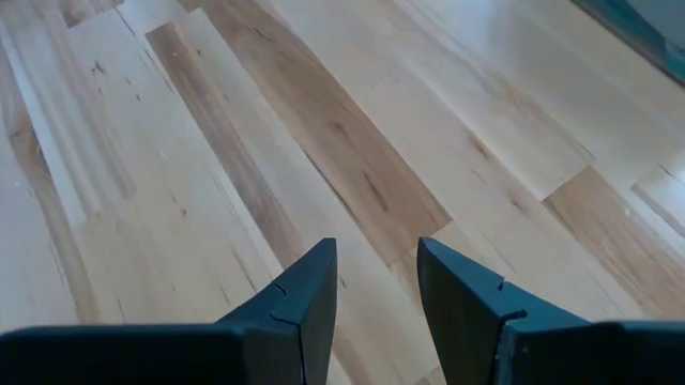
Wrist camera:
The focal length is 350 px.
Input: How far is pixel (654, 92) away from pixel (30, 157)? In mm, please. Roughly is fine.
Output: 382 millimeters
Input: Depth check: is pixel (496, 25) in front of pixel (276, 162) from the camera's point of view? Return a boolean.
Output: false
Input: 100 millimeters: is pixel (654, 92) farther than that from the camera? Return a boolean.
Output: true
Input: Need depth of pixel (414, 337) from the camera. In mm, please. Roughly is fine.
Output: 163 millimeters
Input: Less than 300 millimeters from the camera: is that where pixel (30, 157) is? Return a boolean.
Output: true
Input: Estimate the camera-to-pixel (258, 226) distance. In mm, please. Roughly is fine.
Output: 187 millimeters
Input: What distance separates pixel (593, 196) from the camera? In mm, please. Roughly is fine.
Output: 184 millimeters
